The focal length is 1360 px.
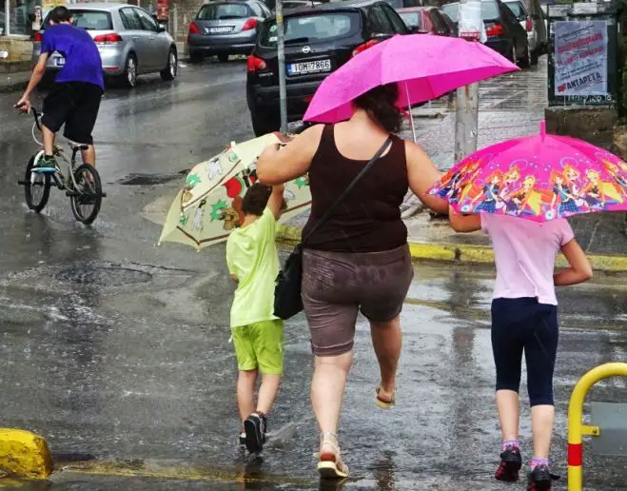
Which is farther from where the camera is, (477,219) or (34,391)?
(34,391)

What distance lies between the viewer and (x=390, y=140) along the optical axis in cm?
580

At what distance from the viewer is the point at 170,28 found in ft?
146

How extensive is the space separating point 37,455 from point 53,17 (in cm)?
778

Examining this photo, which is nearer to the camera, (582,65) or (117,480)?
(117,480)

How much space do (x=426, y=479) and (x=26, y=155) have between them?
474 inches

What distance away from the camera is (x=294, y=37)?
18.6 m

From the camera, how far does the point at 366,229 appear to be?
5840 millimetres

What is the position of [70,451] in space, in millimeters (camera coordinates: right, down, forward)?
(-1202, 1020, 6750)

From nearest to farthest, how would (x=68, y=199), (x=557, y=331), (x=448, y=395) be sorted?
1. (x=557, y=331)
2. (x=448, y=395)
3. (x=68, y=199)

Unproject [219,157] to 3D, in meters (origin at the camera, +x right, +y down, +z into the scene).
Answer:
(-0.46, -0.43, 6.71)

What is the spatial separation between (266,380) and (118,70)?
19908 mm

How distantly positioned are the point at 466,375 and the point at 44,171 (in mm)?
6403

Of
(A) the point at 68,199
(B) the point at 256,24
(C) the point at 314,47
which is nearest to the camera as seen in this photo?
(A) the point at 68,199

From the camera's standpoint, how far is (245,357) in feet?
22.0

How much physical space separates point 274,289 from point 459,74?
53.1 inches

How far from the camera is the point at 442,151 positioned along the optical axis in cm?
1675

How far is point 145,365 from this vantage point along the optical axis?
8281 mm

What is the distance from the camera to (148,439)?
692 cm

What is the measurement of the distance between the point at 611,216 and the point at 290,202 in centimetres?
663

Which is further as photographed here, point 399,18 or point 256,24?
point 256,24

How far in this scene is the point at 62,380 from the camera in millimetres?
7938

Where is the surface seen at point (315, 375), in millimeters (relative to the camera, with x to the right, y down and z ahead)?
(9, 581, 6098)
